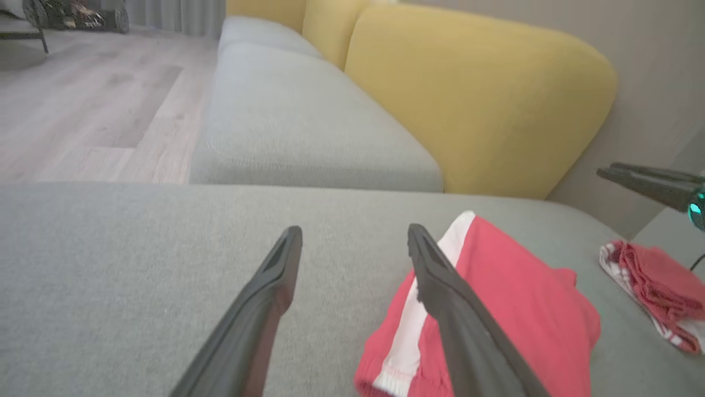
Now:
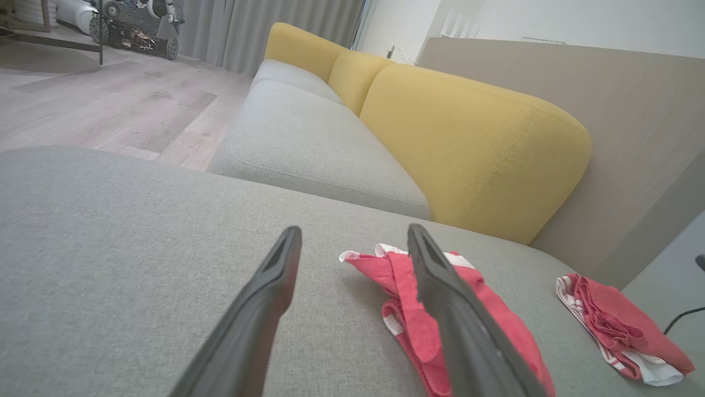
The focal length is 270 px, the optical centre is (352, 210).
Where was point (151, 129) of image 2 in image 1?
[118, 121]
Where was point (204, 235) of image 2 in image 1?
[208, 291]
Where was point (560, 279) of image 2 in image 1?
[604, 248]
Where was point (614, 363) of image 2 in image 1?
[671, 337]
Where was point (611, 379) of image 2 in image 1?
[670, 356]
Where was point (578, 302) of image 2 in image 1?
[624, 271]
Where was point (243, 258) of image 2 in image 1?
hidden
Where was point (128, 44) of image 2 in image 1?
[71, 23]
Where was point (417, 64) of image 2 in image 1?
[401, 1]
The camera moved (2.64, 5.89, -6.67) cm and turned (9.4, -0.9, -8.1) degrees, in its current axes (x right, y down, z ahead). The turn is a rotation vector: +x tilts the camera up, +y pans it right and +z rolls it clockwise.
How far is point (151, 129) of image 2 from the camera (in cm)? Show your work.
Same point in image 1: (118, 121)
Lens distortion: too large to triangulate
Estimated depth ≈ 122.5 cm
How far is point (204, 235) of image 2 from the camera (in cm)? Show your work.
Same point in image 1: (208, 291)
Lens distortion: small
Corrected for the turn = (208, 291) rotated by (-9.4, 0.9, 8.1) degrees = (191, 319)
Disparity in y = 319 - 235 = 84 px
Pixels from centre = 319 - 210 = 109 px
Depth = (focal length · move down - pixels from centre · move ahead) / disparity = (270 · 5.89 - 109 · (-6.67)) / 84 = (1590.3 - (-727.03)) / 84 = 2317.33 / 84 = 27.6 cm
